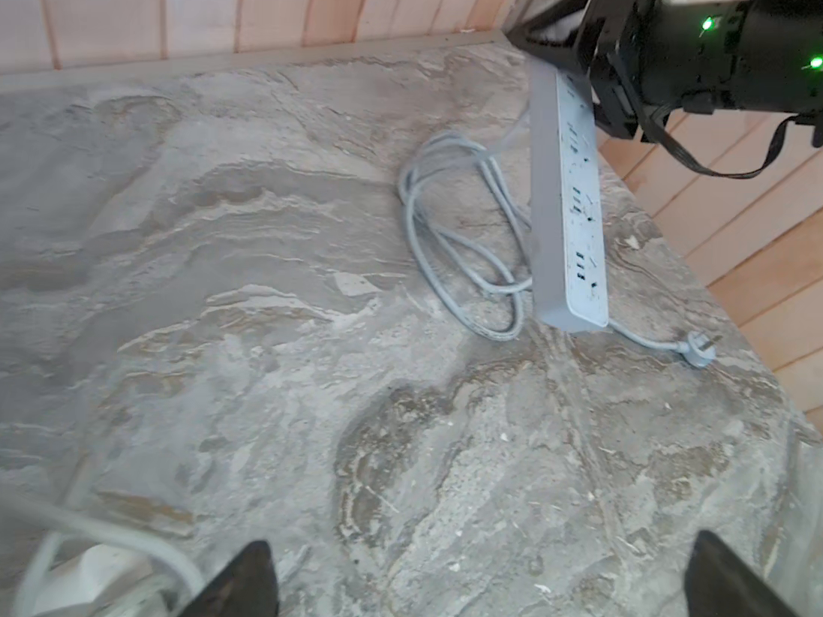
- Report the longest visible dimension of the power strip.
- 0.168 m
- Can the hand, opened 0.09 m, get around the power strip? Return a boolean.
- true
